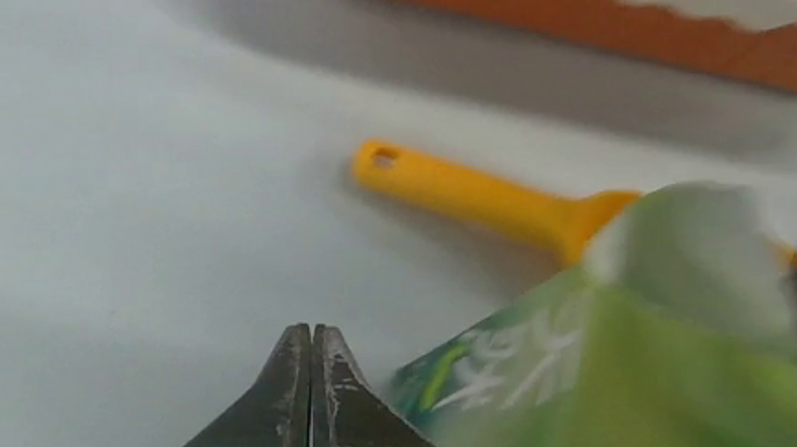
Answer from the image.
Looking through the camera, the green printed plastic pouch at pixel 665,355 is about 159mm away.
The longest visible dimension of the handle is 108mm.
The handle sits 367mm from the camera.
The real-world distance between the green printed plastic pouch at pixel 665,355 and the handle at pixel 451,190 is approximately 215mm.
